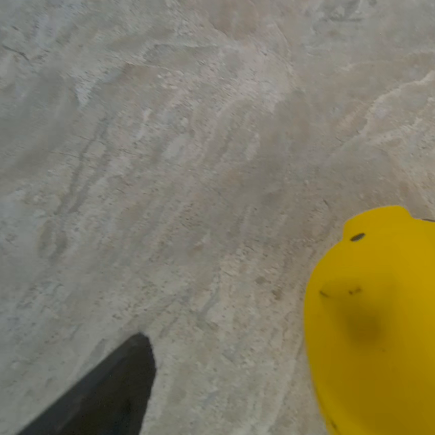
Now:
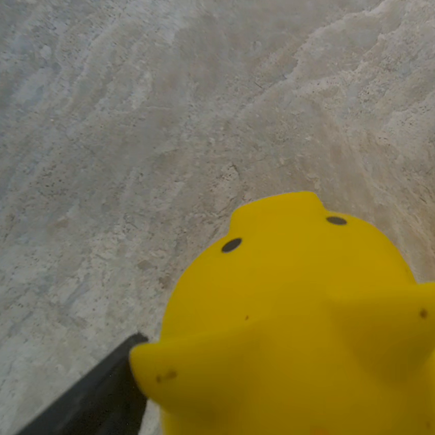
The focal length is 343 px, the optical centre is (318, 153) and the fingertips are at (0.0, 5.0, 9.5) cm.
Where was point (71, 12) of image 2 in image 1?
[202, 93]
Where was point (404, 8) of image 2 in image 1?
out of view
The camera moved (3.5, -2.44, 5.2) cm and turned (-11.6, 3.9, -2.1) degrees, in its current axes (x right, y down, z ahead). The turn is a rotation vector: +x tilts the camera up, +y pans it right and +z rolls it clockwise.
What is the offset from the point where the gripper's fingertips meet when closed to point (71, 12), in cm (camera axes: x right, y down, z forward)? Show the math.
Same point in image 1: (202, 93)
Lens distortion: small
With the camera's turn undone = (202, 93) rotated by (11.6, -3.9, 2.1) degrees = (171, 10)
Shift in x = 171 - 71 = 100 px
Pixels from centre = 171 - 318 = -147 px
Depth = (focal length * move right - pixels from centre * move ahead) / shift = (343 * 3.5 - (-147) * 5.2) / 100 = (1200.5 - (-764.4)) / 100 = 1964.9 / 100 = 19.6 cm
Right of the camera: about -14.1 cm
Down from the camera: about -7.5 cm
Offset = (right, down, depth) - fingertips = (-14.1, -7.5, 19.6) - (0.0, 5.0, 9.5) = (-14.1, -12.5, 10.1) cm
Would closing now pinch that exact spot? no
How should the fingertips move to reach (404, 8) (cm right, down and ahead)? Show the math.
Same point in image 1: out of view, so can't triangulate
Depth by eye: about 22.9 cm
Right of the camera: about 5.7 cm
Down from the camera: about -9.1 cm
Offset = (right, down, depth) - fingertips = (5.7, -9.1, 22.9) - (0.0, 5.0, 9.5) = (5.7, -14.1, 13.4) cm
Would closing now pinch that exact spot? no
